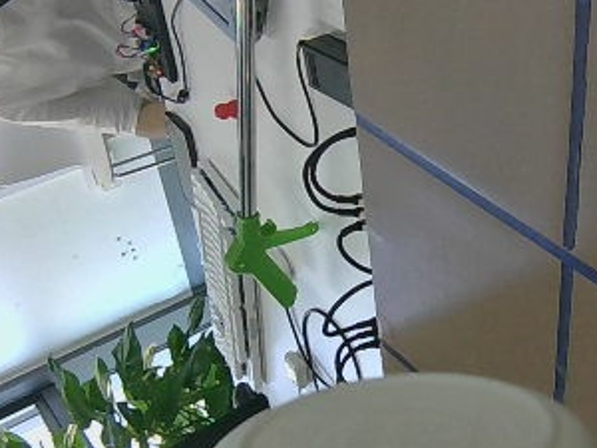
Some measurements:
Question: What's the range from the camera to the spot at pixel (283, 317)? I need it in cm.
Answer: 134.9 cm

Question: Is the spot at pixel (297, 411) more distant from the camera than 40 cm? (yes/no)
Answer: No

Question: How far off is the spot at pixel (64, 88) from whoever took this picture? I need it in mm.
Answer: 1714 mm

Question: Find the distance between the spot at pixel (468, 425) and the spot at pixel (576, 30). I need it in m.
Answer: 0.387 m

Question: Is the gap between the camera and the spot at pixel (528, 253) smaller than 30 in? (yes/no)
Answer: Yes

